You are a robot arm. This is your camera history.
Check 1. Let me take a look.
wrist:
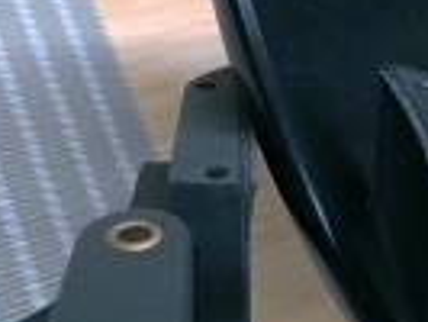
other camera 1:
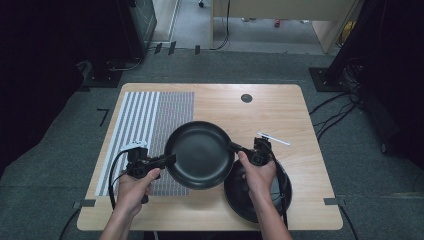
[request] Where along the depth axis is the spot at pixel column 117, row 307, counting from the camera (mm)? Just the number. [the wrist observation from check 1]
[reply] 64
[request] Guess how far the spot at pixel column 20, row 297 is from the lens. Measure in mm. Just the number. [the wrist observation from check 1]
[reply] 185
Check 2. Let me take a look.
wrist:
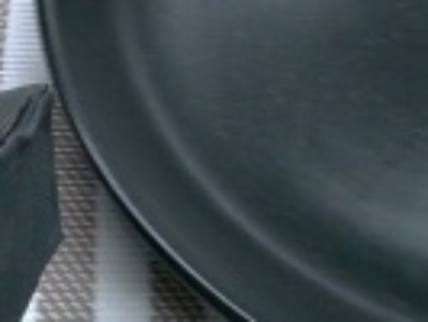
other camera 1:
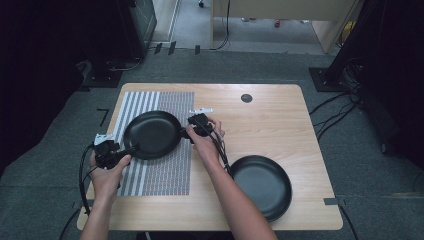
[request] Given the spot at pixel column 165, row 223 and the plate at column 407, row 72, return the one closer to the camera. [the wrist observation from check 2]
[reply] spot at pixel column 165, row 223
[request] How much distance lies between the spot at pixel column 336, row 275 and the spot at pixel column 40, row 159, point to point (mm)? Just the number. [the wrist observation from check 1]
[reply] 130
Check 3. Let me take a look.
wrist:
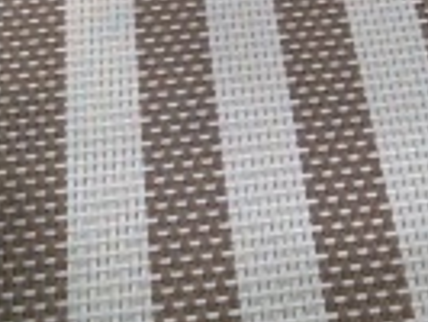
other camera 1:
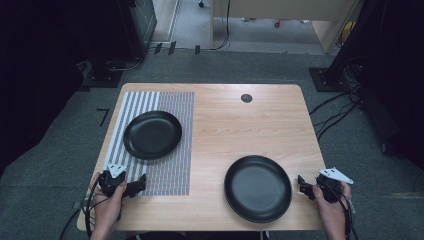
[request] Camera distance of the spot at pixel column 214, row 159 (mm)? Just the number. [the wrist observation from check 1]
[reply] 81
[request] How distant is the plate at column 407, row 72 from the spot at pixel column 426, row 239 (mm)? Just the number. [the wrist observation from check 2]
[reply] 47
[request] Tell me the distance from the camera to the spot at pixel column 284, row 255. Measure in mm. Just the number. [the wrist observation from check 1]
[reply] 233
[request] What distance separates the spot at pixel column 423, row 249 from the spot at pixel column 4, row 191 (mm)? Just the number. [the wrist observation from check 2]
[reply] 105
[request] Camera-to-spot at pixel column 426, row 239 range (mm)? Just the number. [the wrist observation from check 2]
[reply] 160
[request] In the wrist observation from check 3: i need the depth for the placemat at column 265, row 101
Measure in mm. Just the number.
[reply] 105
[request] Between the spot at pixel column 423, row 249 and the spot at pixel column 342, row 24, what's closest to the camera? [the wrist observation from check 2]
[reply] spot at pixel column 423, row 249
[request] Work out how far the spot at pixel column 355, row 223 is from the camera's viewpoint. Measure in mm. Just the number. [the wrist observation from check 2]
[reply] 159
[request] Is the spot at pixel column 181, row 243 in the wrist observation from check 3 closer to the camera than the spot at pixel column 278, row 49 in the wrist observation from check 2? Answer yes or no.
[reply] Yes
